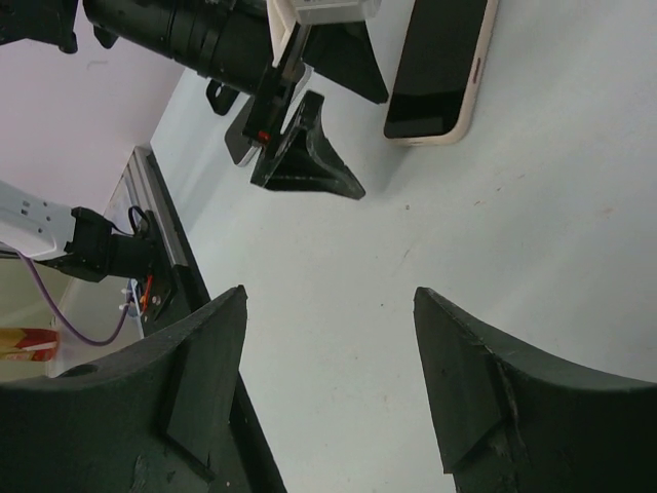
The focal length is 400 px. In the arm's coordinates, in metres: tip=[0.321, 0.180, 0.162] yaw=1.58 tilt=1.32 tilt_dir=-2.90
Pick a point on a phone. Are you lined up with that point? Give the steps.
Phone: pixel (448, 36)
Spot straight below the gripper: (488, 333)
Gap right in the image ~ 0.007 m, after correcting for the viewing angle (in raw pixels, the point is left of the landing spot)
Gap up in the image ~ 0.224 m
Image right, in the arm's axes = (cos(yaw), sin(yaw)) = (cos(1.58), sin(1.58)) = (-0.009, 1.000)
Image up, in the arm's axes = (-sin(yaw), cos(yaw)) = (-1.000, -0.009)
Move = gap right * image right + gap up * image up = 0.007 * (-0.009, 1.000) + 0.224 * (-1.000, -0.009) = (-0.224, 0.005) m
New position = tip + move = (0.321, 0.180) + (-0.224, 0.005) = (0.097, 0.185) m
Distance to move = sqrt((-0.224)**2 + 0.005**2) = 0.224 m
Lined up (within 0.02 m)? 0.224 >= 0.02, so no
